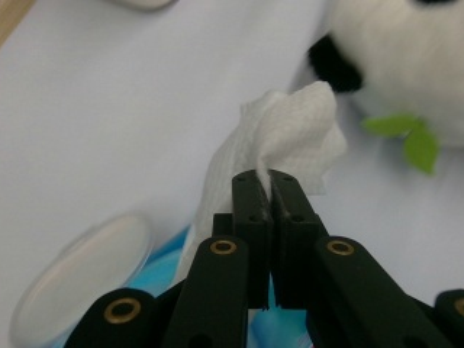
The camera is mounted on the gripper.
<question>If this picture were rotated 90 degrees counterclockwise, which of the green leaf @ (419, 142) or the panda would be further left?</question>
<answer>The panda.</answer>
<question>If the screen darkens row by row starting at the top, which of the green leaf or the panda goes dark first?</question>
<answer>The panda.</answer>
